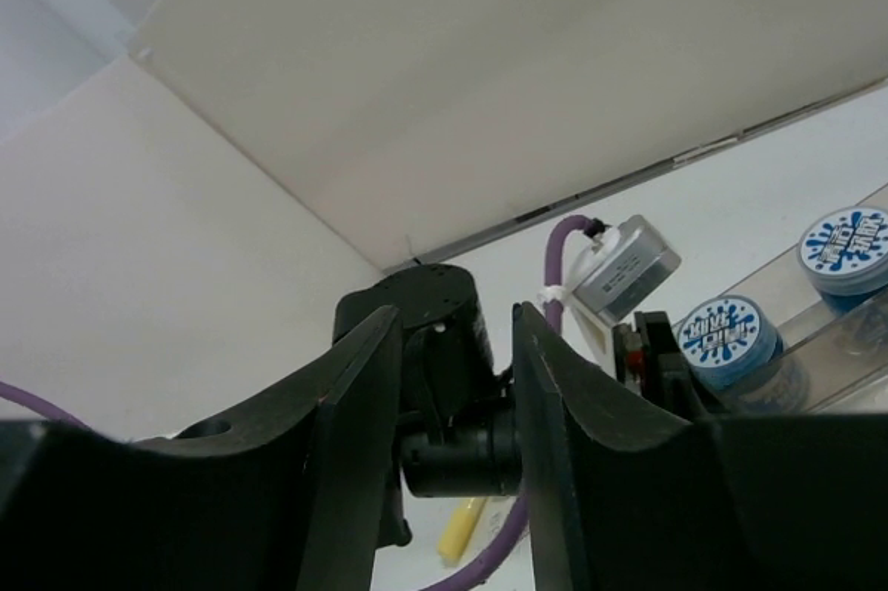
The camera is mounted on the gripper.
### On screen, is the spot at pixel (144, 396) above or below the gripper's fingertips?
The spot at pixel (144, 396) appears below the gripper's fingertips in the picture.

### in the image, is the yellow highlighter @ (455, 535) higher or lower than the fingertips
In the image, the yellow highlighter @ (455, 535) appears lower than the fingertips.

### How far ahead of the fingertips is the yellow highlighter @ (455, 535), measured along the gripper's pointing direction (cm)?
5.0 centimeters.

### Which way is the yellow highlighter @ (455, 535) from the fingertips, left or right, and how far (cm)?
My estimate is 1.4 centimeters to the left.

